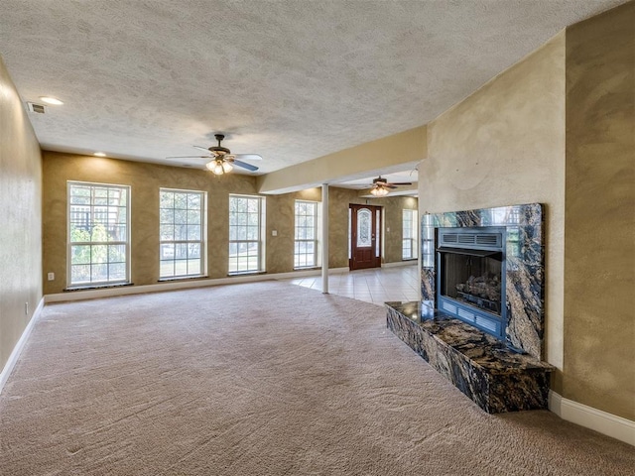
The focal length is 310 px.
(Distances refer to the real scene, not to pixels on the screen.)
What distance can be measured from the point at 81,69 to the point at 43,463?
288 cm

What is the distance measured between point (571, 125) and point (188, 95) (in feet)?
10.7

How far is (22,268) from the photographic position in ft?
11.4

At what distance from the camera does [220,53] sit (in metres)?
2.40

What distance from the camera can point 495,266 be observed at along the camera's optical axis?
2.89 m

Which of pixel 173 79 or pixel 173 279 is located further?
pixel 173 279

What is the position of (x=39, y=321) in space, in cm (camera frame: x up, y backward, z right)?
(-115, -431, -383)

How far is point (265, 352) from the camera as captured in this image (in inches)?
130

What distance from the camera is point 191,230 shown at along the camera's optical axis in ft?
23.3

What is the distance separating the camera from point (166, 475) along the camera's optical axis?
64.4 inches

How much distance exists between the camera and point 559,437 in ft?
6.38

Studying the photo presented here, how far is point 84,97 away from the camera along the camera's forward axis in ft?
10.6

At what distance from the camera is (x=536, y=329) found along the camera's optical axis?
7.68 ft

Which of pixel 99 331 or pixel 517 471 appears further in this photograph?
pixel 99 331

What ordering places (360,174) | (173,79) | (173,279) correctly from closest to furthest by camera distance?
(173,79)
(360,174)
(173,279)

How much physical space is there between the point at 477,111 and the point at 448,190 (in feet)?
2.76

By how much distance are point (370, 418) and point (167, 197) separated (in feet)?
20.3

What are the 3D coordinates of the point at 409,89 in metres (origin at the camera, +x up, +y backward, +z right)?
(1.44, -3.04, 0.89)

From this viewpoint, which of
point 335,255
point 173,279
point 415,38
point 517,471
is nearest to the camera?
point 517,471

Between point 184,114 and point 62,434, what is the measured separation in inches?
125

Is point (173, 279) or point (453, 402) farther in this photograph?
point (173, 279)

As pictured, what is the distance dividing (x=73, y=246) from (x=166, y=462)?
18.2ft

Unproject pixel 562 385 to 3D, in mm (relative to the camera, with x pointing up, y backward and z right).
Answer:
(-1027, -2184, 1704)
